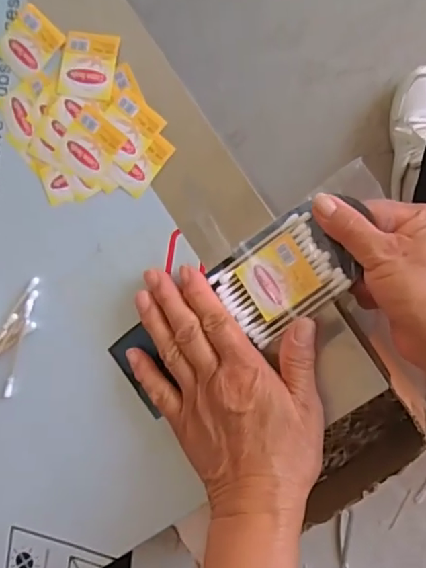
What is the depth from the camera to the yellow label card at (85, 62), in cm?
36.3
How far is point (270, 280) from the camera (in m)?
0.334
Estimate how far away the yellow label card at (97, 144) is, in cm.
36.3
